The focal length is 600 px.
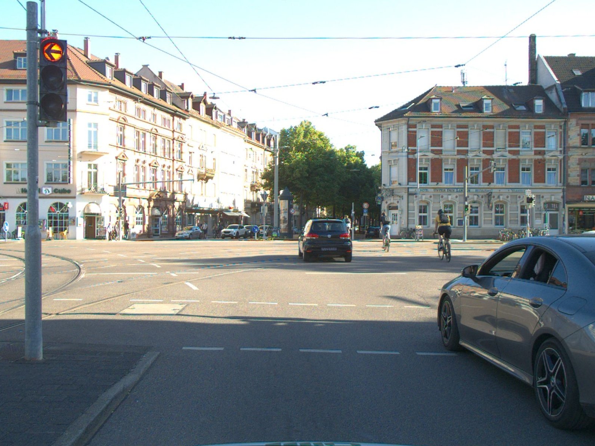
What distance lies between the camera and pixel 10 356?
627 centimetres

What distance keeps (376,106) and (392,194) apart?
122 feet

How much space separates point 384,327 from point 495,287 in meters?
2.82

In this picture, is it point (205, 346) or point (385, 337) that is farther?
point (385, 337)

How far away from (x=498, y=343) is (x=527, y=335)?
27.1 inches

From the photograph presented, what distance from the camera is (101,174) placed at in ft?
190

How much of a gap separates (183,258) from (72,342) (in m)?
15.3

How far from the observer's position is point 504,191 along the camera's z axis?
5854cm

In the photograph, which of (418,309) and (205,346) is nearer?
(205,346)

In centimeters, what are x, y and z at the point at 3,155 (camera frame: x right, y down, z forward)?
(-2789, -615, 5624)

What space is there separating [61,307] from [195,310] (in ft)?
7.26

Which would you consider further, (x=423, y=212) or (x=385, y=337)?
(x=423, y=212)

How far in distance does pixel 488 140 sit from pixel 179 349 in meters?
56.0

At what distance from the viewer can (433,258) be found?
23.2 metres

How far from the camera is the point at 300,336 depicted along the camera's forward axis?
7748 mm

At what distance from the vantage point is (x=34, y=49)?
605cm

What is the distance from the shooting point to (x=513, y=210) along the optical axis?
5855 centimetres

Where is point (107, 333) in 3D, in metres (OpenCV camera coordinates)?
(-2.41, 1.33, 7.56)

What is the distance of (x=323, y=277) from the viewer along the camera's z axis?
1568cm

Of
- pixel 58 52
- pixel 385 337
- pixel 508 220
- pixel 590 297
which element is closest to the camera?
pixel 590 297

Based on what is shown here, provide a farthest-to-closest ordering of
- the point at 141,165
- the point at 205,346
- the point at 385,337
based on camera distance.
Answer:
the point at 141,165 → the point at 385,337 → the point at 205,346

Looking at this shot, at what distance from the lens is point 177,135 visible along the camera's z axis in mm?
73864

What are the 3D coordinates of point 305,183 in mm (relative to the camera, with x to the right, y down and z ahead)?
(914, -4361, 68713)
